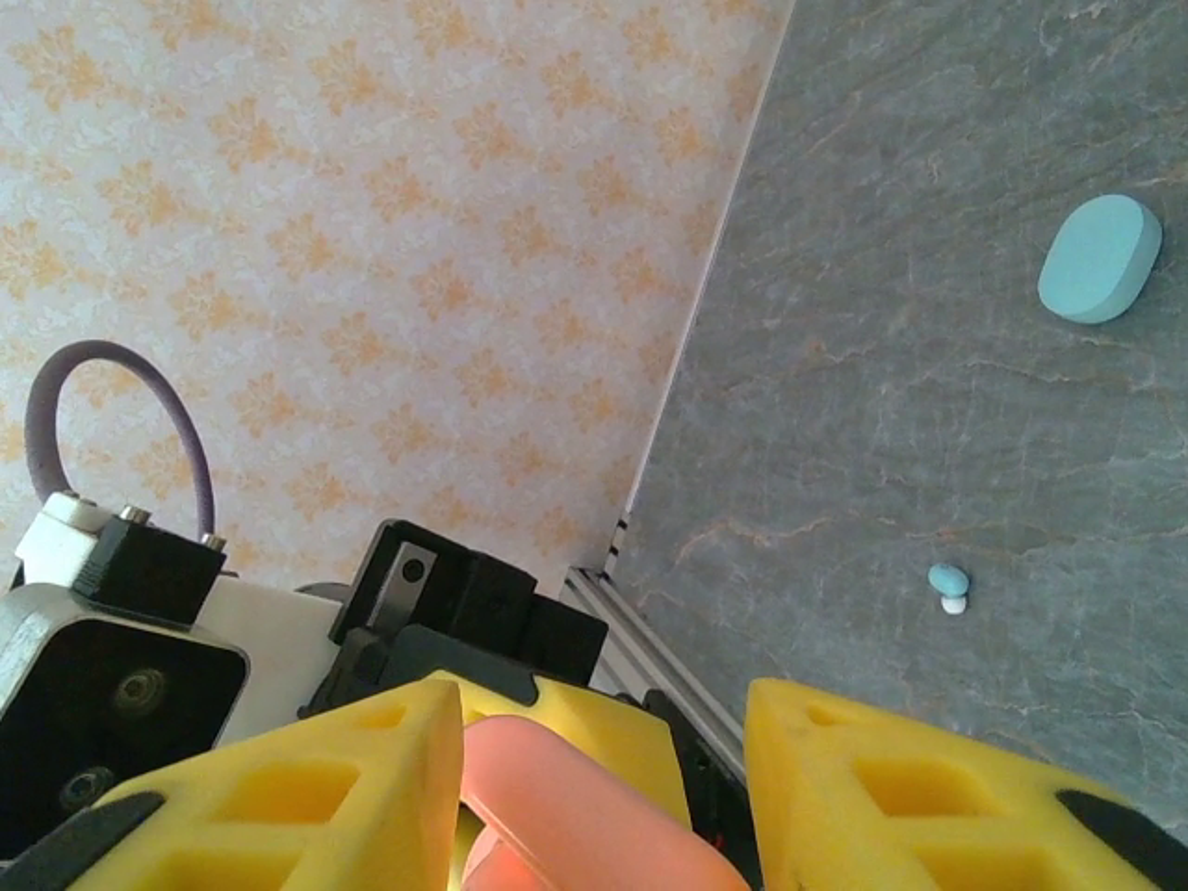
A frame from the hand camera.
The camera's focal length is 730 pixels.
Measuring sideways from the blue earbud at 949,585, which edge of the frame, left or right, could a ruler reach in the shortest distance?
right
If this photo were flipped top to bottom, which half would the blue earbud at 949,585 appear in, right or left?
right
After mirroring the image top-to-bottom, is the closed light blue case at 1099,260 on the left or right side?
right
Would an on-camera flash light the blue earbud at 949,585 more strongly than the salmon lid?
no
